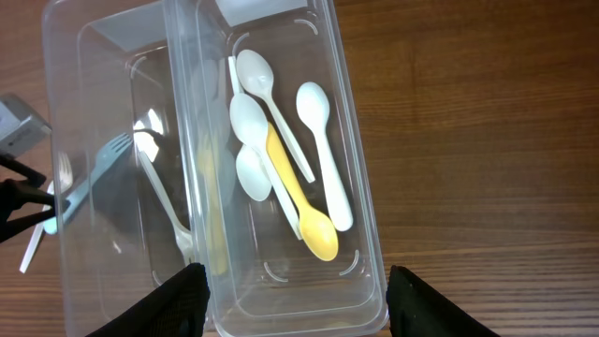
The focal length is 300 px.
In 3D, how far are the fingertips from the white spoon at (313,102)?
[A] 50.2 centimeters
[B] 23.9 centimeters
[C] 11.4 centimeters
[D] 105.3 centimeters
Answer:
B
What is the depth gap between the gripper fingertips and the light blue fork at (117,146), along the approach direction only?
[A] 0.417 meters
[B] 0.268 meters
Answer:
B
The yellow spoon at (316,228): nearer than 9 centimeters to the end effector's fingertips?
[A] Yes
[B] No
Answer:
B
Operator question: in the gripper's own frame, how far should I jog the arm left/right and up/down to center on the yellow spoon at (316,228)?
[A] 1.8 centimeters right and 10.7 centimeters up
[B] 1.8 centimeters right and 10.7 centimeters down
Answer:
B
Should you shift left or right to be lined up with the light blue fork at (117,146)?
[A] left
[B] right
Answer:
A
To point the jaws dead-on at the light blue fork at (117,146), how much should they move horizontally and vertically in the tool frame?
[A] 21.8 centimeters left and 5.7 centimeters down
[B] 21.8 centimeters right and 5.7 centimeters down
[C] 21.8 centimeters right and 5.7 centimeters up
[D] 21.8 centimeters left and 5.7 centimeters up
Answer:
A
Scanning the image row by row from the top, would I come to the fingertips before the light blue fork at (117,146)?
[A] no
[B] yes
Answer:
A
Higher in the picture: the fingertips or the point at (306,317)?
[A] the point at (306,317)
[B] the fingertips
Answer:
B
